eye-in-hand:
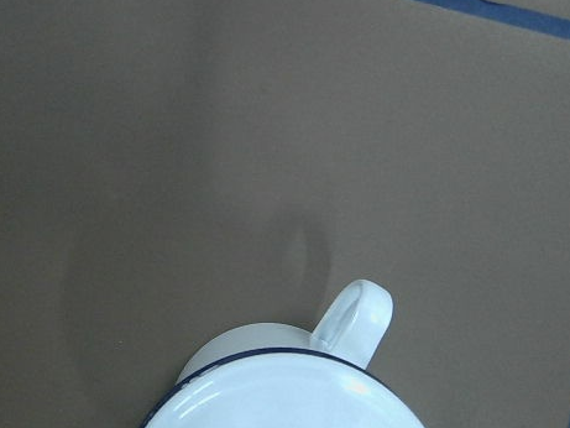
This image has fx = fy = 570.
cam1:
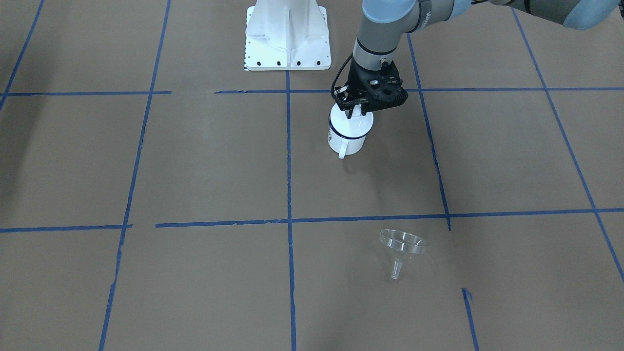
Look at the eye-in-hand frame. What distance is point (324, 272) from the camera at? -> 29.4 centimetres.
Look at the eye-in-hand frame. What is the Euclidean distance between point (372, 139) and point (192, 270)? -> 11.3 centimetres.
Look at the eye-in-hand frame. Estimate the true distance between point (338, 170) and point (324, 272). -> 5.3 centimetres.
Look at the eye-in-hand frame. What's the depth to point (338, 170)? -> 29.5 centimetres.
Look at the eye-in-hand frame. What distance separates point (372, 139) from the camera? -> 29.7 centimetres.
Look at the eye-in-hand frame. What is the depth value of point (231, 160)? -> 29.1 centimetres.
